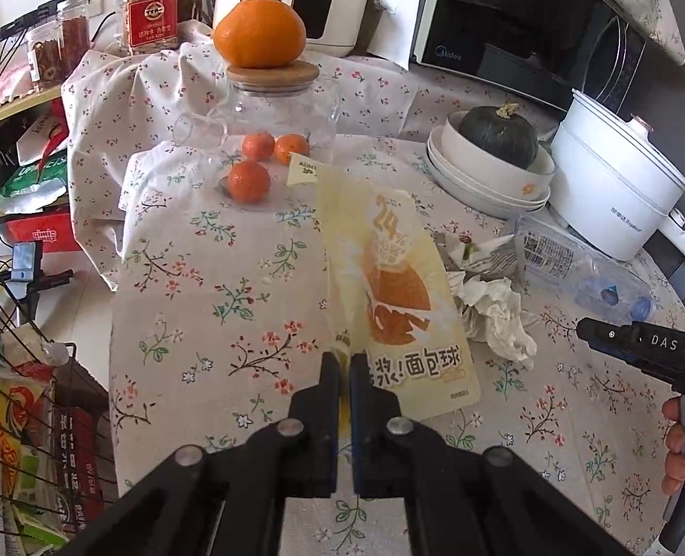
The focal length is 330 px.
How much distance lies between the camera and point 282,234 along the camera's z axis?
0.280 meters

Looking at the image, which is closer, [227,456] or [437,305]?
[227,456]

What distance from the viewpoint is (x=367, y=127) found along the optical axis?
1.473 feet

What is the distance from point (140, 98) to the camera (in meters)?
0.350

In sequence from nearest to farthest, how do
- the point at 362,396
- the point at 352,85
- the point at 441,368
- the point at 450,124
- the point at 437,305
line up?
the point at 362,396, the point at 441,368, the point at 437,305, the point at 450,124, the point at 352,85

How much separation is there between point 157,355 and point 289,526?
13.8 cm

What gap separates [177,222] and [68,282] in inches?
20.42

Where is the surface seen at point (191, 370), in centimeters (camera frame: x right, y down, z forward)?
(-9.9, 6.0, 19.0)

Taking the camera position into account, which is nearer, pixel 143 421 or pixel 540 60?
pixel 143 421

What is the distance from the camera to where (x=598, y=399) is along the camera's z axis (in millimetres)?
218

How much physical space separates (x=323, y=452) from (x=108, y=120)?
51.6 cm

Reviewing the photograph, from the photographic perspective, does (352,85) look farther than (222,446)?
Yes

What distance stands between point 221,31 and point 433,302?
0.878 feet

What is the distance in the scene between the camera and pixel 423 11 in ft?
0.991

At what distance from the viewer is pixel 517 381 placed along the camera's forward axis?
0.223 meters

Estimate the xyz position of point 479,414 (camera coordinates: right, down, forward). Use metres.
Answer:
(0.097, 0.096, 0.202)

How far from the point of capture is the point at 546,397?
0.707ft

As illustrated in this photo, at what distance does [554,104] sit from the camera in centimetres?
41.8

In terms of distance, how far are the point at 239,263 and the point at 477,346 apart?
0.202 m

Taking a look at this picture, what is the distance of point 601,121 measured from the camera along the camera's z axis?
0.904 ft

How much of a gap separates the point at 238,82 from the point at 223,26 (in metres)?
0.057

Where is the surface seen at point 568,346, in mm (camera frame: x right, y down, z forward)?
(218, 66, 253)

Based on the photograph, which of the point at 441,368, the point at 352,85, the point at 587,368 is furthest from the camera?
the point at 352,85
